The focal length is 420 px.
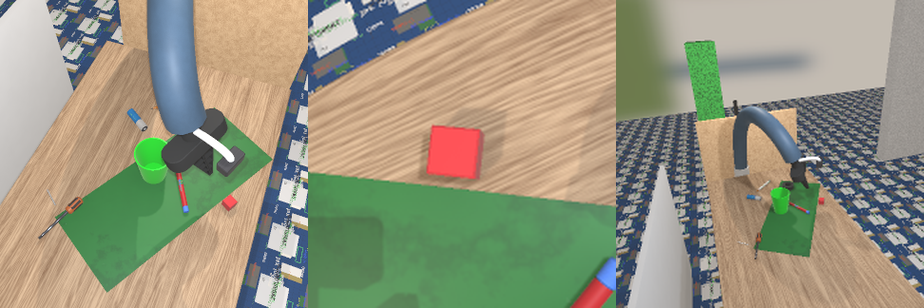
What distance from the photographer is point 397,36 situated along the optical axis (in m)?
0.905

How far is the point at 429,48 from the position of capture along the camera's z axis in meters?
0.230

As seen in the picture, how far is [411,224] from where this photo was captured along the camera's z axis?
224mm

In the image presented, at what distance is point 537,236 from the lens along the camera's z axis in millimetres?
213

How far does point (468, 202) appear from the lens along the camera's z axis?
0.220 meters

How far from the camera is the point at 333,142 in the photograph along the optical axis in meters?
0.234
